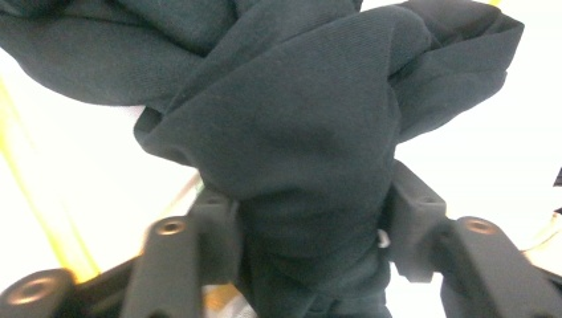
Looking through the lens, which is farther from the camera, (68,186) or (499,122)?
(499,122)

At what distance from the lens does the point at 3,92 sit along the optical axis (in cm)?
8.6

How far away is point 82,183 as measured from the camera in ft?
0.319

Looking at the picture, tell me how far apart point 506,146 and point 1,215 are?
10.66 inches

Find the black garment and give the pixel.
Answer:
[298,164]

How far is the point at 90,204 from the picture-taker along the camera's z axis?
0.098 metres

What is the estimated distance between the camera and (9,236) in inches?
3.51

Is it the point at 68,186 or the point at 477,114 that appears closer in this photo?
the point at 68,186

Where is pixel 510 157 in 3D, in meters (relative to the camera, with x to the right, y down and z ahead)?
(0.162, -0.002, 0.201)

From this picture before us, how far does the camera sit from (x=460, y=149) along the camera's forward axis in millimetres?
186

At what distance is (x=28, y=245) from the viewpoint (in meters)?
0.091

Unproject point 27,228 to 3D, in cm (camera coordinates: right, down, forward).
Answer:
(-8.1, 2.2, 9.1)

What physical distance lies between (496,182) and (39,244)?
249mm

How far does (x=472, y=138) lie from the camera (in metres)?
0.190

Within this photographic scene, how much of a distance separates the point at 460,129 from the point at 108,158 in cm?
19.8

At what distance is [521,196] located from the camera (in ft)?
0.667
